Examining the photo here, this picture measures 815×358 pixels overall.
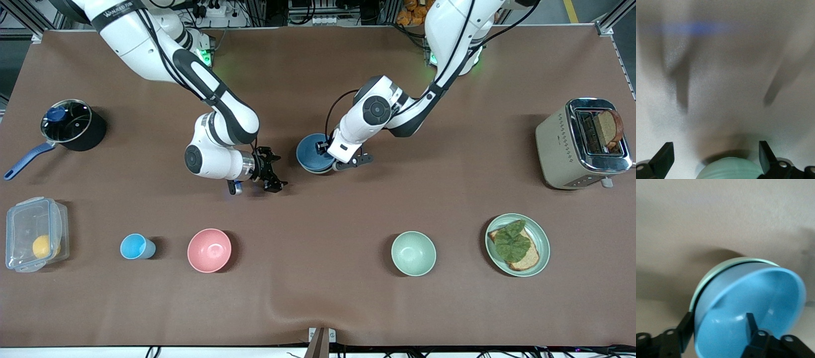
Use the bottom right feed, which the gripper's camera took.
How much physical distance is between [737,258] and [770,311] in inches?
3.51

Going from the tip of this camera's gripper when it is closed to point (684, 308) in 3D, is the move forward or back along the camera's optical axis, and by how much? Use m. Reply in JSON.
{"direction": "forward", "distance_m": 0.050}

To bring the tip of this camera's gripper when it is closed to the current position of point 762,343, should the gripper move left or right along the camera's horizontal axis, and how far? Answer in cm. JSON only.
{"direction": "right", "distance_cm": 3.2}

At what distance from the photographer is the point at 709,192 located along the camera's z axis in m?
0.167

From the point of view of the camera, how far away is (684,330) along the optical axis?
12.6 centimetres

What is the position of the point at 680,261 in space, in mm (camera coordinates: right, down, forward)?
(-58, -8, 189)

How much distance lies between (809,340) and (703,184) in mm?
357

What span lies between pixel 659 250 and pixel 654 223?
0.032 meters

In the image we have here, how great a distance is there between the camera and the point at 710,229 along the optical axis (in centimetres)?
18.2

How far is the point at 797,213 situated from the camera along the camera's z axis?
0.198 m

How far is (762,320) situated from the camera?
20.0cm

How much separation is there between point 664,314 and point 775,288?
16.2 cm

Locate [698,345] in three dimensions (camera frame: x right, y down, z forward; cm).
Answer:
(-2.8, 8.0, 14.9)

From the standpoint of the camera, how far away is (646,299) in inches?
7.75

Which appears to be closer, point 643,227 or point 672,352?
point 672,352

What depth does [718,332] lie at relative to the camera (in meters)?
0.185

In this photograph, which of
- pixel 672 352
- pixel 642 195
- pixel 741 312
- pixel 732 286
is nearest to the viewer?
pixel 672 352

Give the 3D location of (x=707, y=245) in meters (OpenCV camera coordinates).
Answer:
(-0.023, -0.029, 0.188)

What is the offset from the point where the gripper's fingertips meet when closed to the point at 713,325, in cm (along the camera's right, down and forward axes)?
(-0.8, 0.9, 2.3)

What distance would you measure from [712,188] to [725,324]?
0.562 ft

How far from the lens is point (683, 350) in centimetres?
12.6

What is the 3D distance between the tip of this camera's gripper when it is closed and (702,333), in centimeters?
2.2

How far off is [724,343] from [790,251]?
162mm

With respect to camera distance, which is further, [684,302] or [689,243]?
[684,302]

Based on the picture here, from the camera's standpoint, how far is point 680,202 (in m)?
0.165

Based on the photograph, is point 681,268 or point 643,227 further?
point 681,268

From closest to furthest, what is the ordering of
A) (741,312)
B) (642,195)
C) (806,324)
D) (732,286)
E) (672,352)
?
(672,352)
(732,286)
(642,195)
(741,312)
(806,324)
